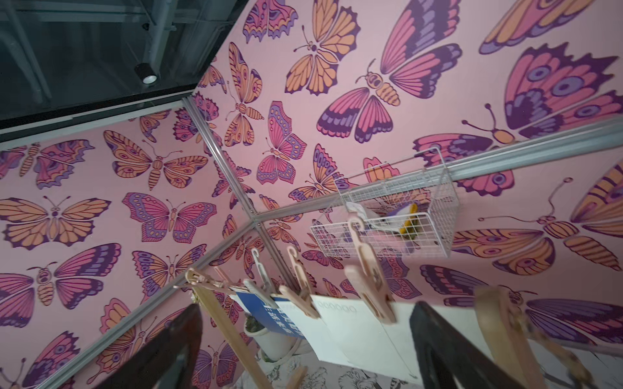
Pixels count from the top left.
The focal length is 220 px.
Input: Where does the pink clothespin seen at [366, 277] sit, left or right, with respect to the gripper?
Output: Right
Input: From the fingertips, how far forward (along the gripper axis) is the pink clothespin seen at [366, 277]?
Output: 5 cm
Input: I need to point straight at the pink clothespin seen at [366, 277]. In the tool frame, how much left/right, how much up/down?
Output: 4 cm right, then 3 cm down
